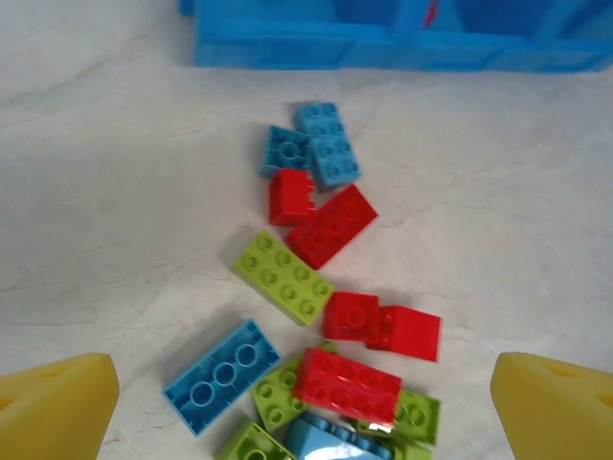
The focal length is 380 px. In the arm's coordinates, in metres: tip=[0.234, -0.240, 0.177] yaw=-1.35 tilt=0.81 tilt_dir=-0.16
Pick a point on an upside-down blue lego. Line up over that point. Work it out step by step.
Upside-down blue lego: at (222, 376)
Where the gripper would land: (212, 355)
Offset right in the image ≈ 0.006 m
Offset up in the image ≈ -0.012 m
Image right, in the arm's axes = (cos(yaw), sin(yaw)) = (cos(-1.35), sin(-1.35)) = (0.219, -0.976)
Image up, in the arm's axes = (-sin(yaw), cos(yaw)) = (0.976, 0.219)
Move = offset right * image right + offset up * image up = 0.006 * (0.219, -0.976) + (-0.012) * (0.976, 0.219) = (-0.010, -0.008) m
Goal = tip + move = (0.234, -0.240) + (-0.010, -0.008) = (0.224, -0.248) m
Distance to move = sqrt((-0.010)^2 + (-0.008)^2) = 0.013 m
Lined up to begin with (within 0.02 m)? 0.013 < 0.02, so yes
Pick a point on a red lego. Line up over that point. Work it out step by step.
Red lego: at (348, 386)
Where the gripper would land: (212, 355)
Offset right in the image ≈ 0.080 m
Offset up in the image ≈ -0.019 m
Image right, in the arm's axes = (cos(yaw), sin(yaw)) = (cos(-1.35), sin(-1.35)) = (0.219, -0.976)
Image up, in the arm's axes = (-sin(yaw), cos(yaw)) = (0.976, 0.219)
Move = offset right * image right + offset up * image up = 0.080 * (0.219, -0.976) + (-0.019) * (0.976, 0.219) = (-0.001, -0.082) m
Goal = tip + move = (0.234, -0.240) + (-0.001, -0.082) = (0.233, -0.322) m
Distance to move = sqrt((-0.001)^2 + (-0.082)^2) = 0.082 m
Lined up to begin with (within 0.02 m)? 0.082 >= 0.02, so no
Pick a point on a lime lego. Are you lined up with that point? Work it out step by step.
Lime lego: at (283, 277)
Where the gripper would land: (212, 355)
Offset right in the image ≈ 0.042 m
Offset up in the image ≈ 0.048 m
Image right, in the arm's axes = (cos(yaw), sin(yaw)) = (cos(-1.35), sin(-1.35)) = (0.219, -0.976)
Image up, in the arm's axes = (-sin(yaw), cos(yaw)) = (0.976, 0.219)
Move = offset right * image right + offset up * image up = 0.042 * (0.219, -0.976) + 0.048 * (0.976, 0.219) = (0.056, -0.030) m
Goal = tip + move = (0.234, -0.240) + (0.056, -0.030) = (0.290, -0.270) m
Distance to move = sqrt(0.056^2 + (-0.030)^2) = 0.064 m
Lined up (within 0.02 m)? 0.064 >= 0.02, so no
